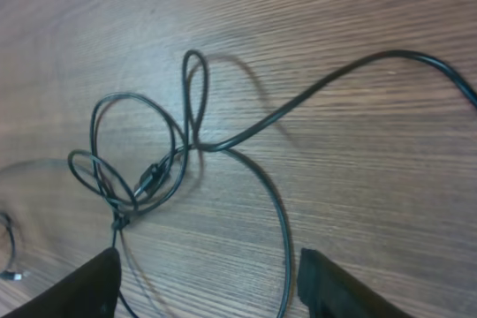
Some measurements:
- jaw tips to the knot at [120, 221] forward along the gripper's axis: 13.6 cm
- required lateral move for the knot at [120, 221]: left
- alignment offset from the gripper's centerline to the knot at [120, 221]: 8.4 cm to the left, then 8.6 cm down
